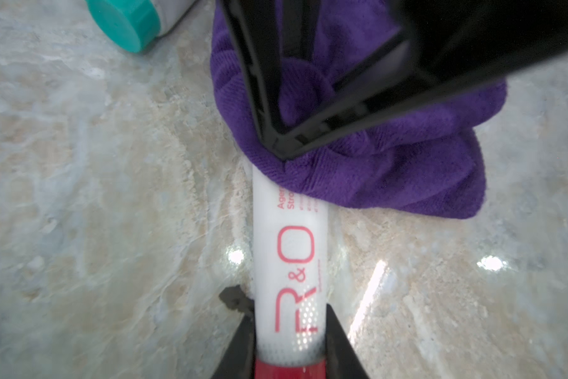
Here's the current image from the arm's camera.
The vertical direction in the picture that takes the toothpaste tube at pixel (290, 262) to the bunched purple cloth at pixel (385, 177) is up.
The sideways direction that takes the gripper toward the teal-capped tube at pixel (125, 23) is left.
In image terms, to be aligned with the gripper, the bunched purple cloth at pixel (385, 177) must travel to the left.
direction to move the teal-capped tube at pixel (125, 23) to reach the toothpaste tube at pixel (290, 262), left or right: right
Considering only the image's vertical axis, the way the bunched purple cloth at pixel (385, 177) lies from the teal-capped tube at pixel (125, 23) is down.
